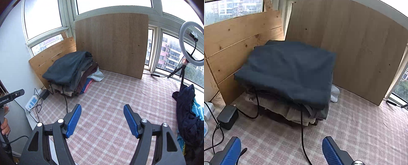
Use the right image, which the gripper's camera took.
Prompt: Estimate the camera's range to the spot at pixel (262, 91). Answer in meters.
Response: 0.345

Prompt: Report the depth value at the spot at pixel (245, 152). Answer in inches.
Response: 10.4

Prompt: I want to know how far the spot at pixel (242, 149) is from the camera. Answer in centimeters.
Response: 26.6

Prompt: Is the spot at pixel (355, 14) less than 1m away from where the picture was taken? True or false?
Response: true

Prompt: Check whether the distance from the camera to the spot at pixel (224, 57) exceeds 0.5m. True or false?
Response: false

